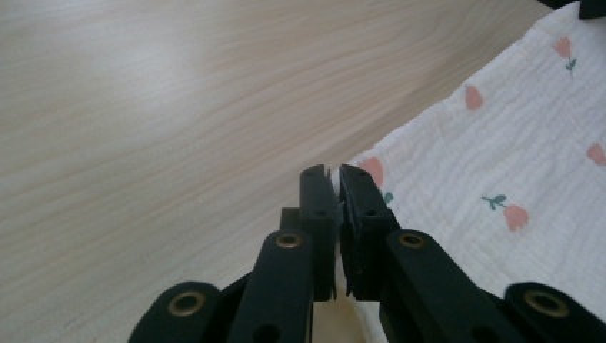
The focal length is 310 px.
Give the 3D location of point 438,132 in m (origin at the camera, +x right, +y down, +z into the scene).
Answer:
(0.086, -0.025, 0.198)

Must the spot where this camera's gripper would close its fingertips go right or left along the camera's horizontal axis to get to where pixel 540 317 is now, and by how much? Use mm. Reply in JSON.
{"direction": "right", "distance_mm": 31}

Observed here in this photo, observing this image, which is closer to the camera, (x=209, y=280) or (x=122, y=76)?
(x=209, y=280)

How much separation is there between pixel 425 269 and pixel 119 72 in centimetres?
20.9

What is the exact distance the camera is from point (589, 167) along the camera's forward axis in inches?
8.33

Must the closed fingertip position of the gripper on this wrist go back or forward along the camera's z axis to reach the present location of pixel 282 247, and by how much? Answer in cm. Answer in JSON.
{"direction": "back", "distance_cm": 4.5}

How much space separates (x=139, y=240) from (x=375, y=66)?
0.696 ft

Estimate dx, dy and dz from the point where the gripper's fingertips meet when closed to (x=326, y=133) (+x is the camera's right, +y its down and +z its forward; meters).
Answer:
(0.005, -0.032, 0.083)

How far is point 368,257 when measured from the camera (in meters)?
0.076

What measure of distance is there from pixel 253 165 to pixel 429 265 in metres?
0.123

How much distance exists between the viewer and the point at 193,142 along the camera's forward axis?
172 mm

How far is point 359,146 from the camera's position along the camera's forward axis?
0.196 m

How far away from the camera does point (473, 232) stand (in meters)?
0.167

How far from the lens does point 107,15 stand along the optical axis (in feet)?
0.741

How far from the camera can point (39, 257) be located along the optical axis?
0.406 ft

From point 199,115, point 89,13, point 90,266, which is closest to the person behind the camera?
point 90,266

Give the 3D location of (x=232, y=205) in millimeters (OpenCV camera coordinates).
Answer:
(-35, 17, 154)

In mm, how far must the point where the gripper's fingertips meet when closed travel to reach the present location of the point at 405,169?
83

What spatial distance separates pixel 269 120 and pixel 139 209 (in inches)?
3.50

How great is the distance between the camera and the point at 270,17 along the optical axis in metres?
0.268

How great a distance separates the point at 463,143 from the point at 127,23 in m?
0.251

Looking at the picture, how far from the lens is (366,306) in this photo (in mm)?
124

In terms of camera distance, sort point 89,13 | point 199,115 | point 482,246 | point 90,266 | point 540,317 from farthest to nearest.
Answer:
point 89,13
point 199,115
point 482,246
point 90,266
point 540,317

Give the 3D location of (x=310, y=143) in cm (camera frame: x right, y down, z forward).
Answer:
(0.5, -1.7, 18.9)

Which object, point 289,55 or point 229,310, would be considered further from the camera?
point 289,55

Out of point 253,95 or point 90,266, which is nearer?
point 90,266

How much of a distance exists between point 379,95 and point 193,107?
0.434 feet
